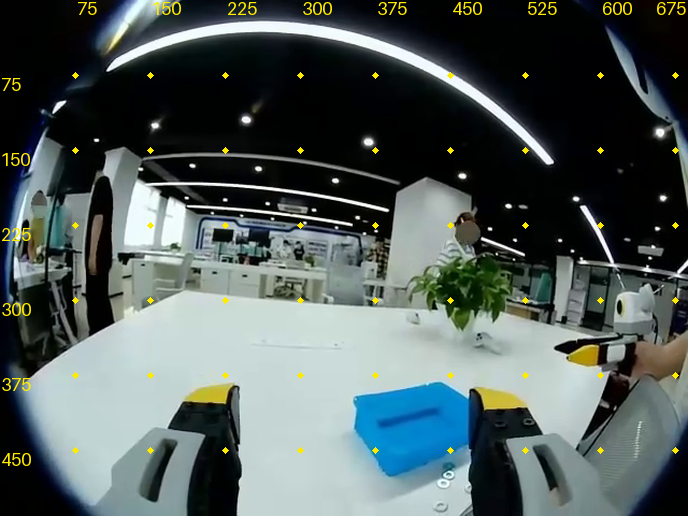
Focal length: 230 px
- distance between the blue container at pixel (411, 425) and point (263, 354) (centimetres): 35.3
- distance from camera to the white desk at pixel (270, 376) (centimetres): 38.3
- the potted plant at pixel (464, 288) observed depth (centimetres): 65.9
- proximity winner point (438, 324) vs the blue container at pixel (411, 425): blue container at pixel (411, 425)
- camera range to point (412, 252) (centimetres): 311.4
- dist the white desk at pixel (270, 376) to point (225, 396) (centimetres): 34.5
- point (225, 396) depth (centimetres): 8.2
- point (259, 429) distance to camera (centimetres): 23.5
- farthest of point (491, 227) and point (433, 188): point (491, 227)
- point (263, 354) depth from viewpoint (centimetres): 47.2
